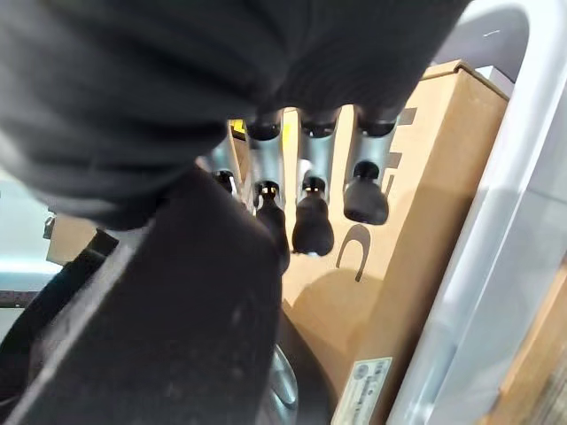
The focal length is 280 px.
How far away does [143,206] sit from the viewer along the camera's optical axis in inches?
2.42

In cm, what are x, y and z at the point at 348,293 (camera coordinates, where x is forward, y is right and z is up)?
(26.6, 7.5, -6.4)

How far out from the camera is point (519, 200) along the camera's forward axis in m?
0.204

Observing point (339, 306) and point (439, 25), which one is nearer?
point (439, 25)

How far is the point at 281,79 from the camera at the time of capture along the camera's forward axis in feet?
0.214

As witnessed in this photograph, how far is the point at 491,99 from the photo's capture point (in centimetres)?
19.6

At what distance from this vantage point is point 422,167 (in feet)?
0.683

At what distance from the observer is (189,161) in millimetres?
63

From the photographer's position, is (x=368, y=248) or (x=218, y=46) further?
(x=368, y=248)

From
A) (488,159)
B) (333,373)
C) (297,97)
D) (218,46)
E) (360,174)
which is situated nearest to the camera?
(218,46)

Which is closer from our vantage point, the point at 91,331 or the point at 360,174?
the point at 91,331

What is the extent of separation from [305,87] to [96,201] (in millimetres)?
60

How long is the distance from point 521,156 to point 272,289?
0.223 metres

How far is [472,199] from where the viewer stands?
0.225 metres

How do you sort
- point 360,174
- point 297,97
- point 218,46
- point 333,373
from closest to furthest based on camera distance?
point 218,46, point 297,97, point 360,174, point 333,373

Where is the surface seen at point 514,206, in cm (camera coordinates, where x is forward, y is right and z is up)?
(20.6, 18.0, 1.4)

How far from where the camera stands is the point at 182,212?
65mm

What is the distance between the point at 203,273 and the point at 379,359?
26.0cm

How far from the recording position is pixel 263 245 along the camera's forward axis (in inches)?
2.91

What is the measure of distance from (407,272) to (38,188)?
0.817 ft

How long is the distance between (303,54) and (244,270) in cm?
5.1

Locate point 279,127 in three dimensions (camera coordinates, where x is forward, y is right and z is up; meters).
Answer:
(0.120, 0.004, 0.042)
